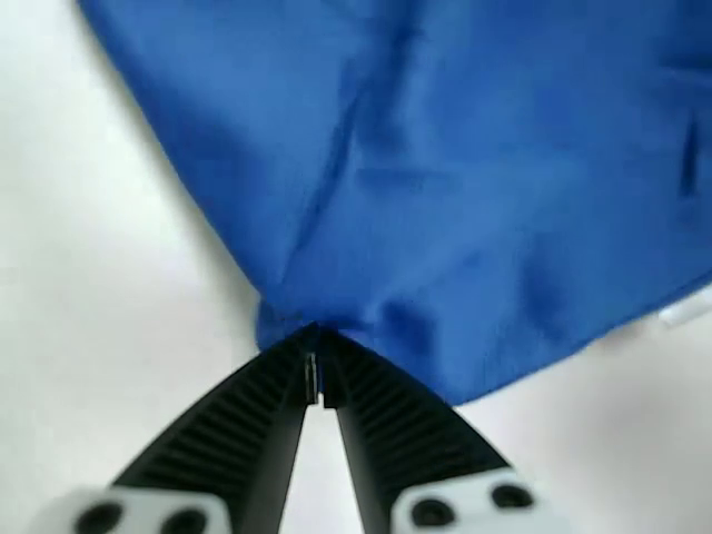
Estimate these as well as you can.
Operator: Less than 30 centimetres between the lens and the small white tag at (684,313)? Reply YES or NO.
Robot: YES
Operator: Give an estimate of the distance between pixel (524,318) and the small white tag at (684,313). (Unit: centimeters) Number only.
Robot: 5.2
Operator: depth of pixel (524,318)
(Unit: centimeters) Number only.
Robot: 15.2
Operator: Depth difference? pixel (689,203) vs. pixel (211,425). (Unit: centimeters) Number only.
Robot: 5.5
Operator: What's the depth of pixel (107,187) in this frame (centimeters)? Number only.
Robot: 15.4
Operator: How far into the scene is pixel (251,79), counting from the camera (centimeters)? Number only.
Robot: 14.1
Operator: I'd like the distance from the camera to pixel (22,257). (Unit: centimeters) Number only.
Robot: 15.9
